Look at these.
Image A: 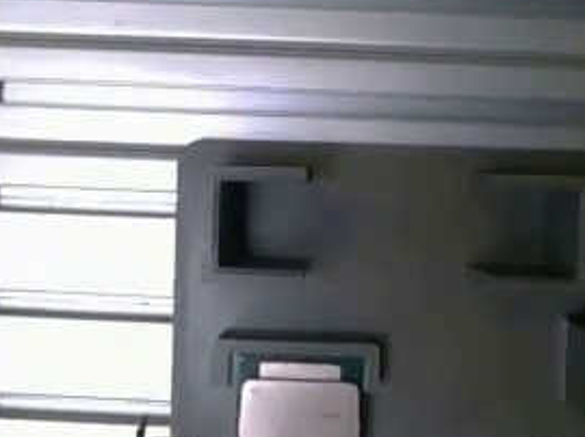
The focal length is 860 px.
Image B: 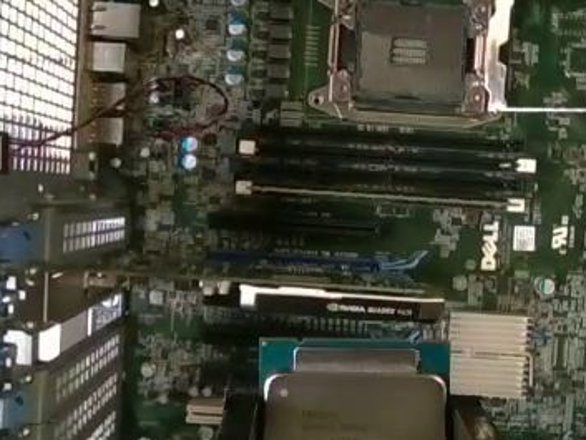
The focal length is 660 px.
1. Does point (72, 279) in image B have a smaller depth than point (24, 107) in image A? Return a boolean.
True
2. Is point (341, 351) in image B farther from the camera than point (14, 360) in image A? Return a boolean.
False
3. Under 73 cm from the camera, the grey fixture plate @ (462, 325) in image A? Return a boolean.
True
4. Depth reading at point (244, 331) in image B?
35.6 cm.
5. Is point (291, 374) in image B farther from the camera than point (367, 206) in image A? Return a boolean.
False
